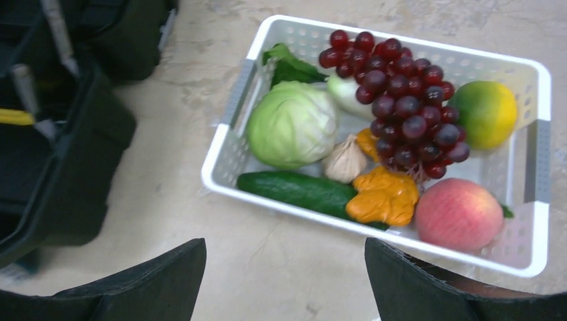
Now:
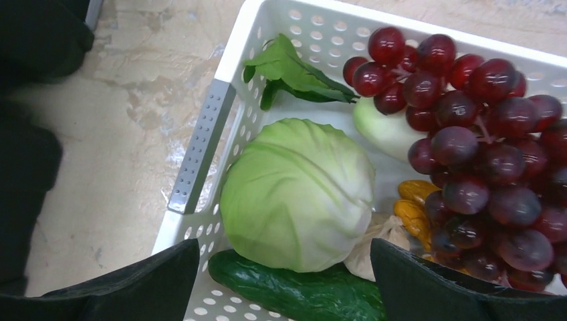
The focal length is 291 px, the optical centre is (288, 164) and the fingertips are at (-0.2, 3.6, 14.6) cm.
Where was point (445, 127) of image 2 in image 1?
[369, 72]
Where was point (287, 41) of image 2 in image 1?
[286, 47]
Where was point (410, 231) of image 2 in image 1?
[364, 150]
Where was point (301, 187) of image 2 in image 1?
[295, 104]
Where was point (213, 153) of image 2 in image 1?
[244, 99]
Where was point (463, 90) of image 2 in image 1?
[377, 55]
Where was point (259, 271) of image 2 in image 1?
[270, 177]
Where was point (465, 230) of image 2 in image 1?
[389, 129]
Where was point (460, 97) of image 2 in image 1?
[376, 58]
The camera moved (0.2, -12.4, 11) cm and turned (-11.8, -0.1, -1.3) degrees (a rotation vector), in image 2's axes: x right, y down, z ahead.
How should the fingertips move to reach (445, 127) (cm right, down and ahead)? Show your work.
In image 1: (369, 72)
Lens distortion: small
With the camera's turn undone = (369, 72) rotated by (11.8, 0.1, 1.3) degrees = (380, 2)
Shift in y = 2 - 127 = -125 px
Pixels from centre = 2 - 164 = -162 px
Depth = (focal length * move down - pixels from centre * move ahead) / shift = (291 * (-12.4) - (-162) * 11) / (-125) = (-3608.4 - (-1782)) / (-125) = -1826.4 / (-125) = 14.6 cm
Right of the camera = (x - centre x) * depth / focal length = (445 - 288) * 14.6 / 291 = 7.9 cm
Down from the camera = (y - centre y) * depth / focal length = (127 - 164) * 14.6 / 291 = -1.9 cm
From the fingertips = (right, down, depth) - fingertips = (7.9, -1.9, 14.6) - (-0.2, 3.6, 14.6) = (8.1, -5.5, 0.0) cm
Between the fingers? no
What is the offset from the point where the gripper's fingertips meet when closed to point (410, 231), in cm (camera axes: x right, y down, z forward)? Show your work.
In image 1: (364, 150)
Lens distortion: small
With the camera's turn undone = (364, 150) rotated by (11.8, 0.1, 1.3) degrees = (368, 90)
Shift in y = 90 - 231 = -141 px
Pixels from centre = 90 - 164 = -74 px
Depth = (focal length * move down - pixels from centre * move ahead) / shift = (291 * (-12.4) - (-74) * 11) / (-141) = (-3608.4 - (-814)) / (-141) = -2794.4 / (-141) = 19.8 cm
Right of the camera = (x - centre x) * depth / focal length = (410 - 288) * 19.8 / 291 = 8.3 cm
Down from the camera = (y - centre y) * depth / focal length = (231 - 164) * 19.8 / 291 = 4.6 cm
From the fingertips = (right, down, depth) - fingertips = (8.3, 4.6, 19.8) - (-0.2, 3.6, 14.6) = (8.5, 1.0, 5.2) cm
Between the fingers? no
